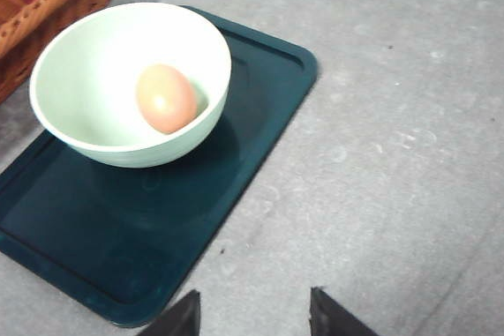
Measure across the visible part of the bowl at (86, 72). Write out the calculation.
Real span ≈ 12.9 cm
Opposite edges: (34, 67), (225, 98)
Apparent span = √((225 − 34)² + (98 − 67)²) = 193 px
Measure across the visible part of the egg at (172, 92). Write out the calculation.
Real span ≈ 4.1 cm
Opposite edges: (139, 109), (190, 84)
Apparent span = √((190 − 139)² + (109 − 84)²) = 57 px
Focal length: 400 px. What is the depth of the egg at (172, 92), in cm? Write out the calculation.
Depth = focal length × real span ÷ apparent span = 400 × 4.1 ÷ 57 = 28.8 cm
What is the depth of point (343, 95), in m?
0.335
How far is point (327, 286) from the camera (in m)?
0.261
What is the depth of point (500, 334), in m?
0.245
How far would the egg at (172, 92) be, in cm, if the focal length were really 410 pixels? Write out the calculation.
Depth = focal length × real span ÷ apparent span = 410 × 4.1 ÷ 57 = 29.5 cm
